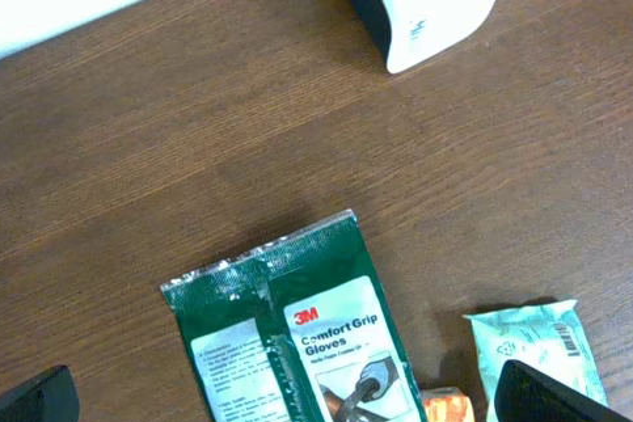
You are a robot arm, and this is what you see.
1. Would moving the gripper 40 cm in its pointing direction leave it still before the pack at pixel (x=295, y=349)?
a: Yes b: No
b: No
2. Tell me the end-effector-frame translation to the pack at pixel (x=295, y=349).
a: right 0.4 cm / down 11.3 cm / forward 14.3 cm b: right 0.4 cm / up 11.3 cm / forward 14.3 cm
a: right 0.4 cm / down 11.3 cm / forward 14.3 cm
